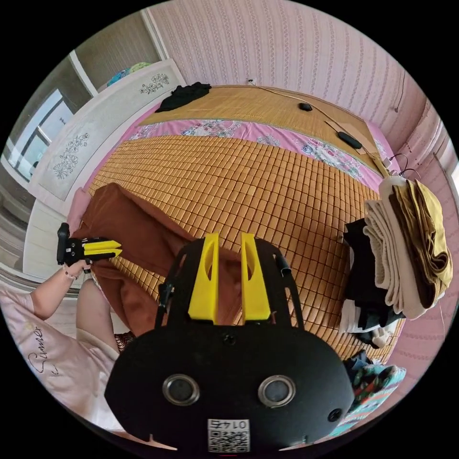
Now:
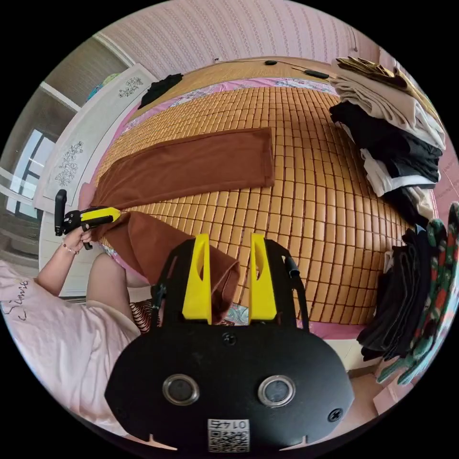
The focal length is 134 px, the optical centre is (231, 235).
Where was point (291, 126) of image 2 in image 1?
[299, 235]
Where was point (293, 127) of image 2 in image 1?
[300, 237]
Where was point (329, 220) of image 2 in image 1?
hidden
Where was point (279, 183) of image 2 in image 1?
hidden
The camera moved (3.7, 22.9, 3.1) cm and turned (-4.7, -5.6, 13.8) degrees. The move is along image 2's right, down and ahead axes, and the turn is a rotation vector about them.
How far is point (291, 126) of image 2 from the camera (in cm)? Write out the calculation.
Same point in image 1: (299, 235)
Lens distortion: too large to triangulate
Estimated depth: about 27.8 cm
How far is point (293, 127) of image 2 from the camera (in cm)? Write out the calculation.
Same point in image 1: (300, 237)
Lens distortion: too large to triangulate
Estimated depth: about 27.4 cm
